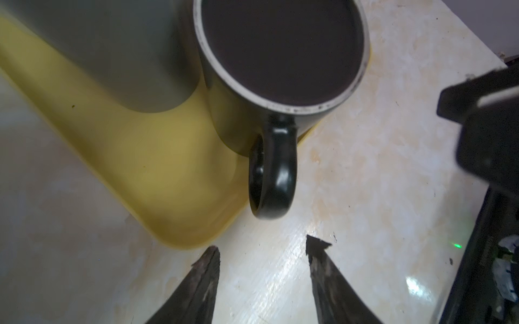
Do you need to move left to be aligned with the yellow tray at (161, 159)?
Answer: Yes.
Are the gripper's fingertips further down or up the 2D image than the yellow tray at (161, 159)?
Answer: The gripper's fingertips are further down in the 2D image.
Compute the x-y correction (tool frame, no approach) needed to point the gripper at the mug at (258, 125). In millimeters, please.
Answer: 1 millimeter left and 61 millimeters up.
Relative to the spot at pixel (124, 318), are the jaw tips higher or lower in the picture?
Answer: In the picture, the jaw tips appear higher than the spot at pixel (124, 318).
